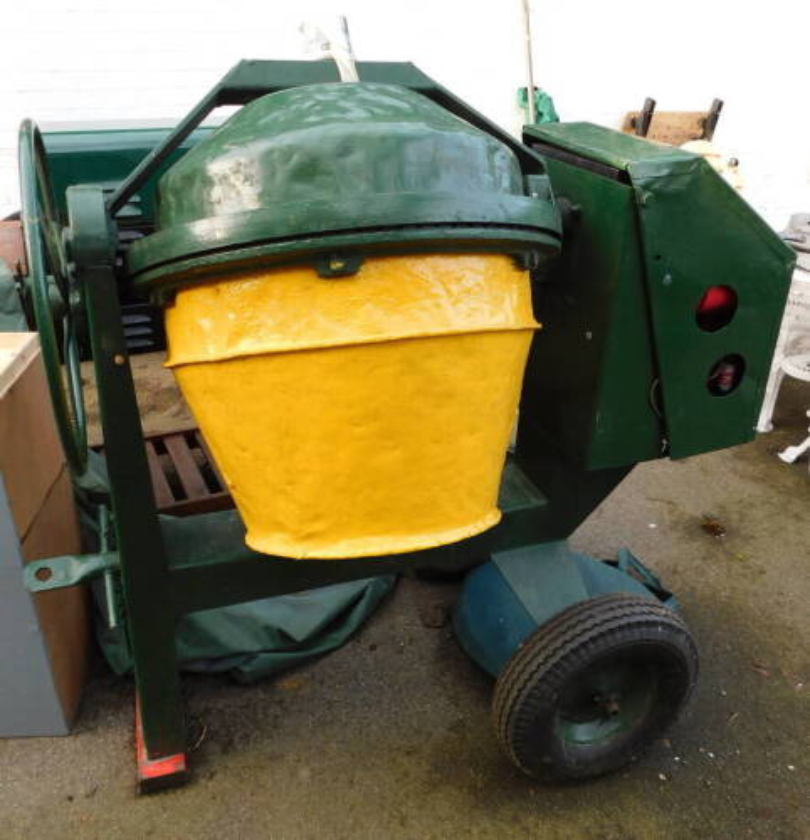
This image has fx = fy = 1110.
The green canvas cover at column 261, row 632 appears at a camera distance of 260 cm.
